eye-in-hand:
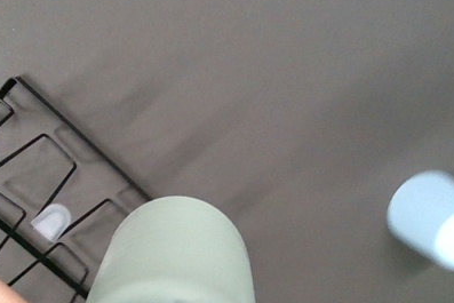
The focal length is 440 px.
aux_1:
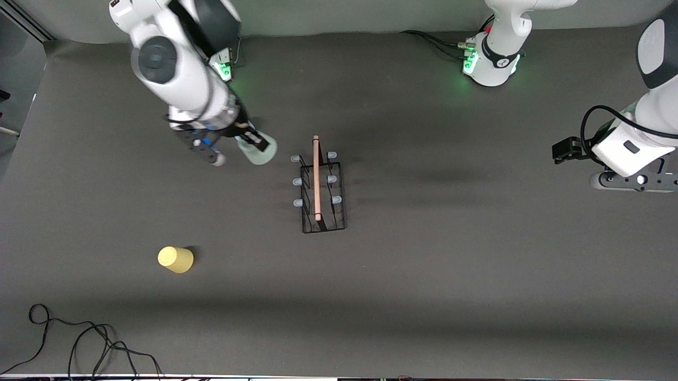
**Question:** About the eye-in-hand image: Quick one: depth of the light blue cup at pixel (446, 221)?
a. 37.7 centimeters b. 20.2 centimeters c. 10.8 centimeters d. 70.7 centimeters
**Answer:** a

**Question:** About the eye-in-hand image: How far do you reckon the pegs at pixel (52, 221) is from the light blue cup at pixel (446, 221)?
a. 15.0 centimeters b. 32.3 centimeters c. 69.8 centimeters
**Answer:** b

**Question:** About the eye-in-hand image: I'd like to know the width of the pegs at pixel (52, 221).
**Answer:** 2.4 centimeters

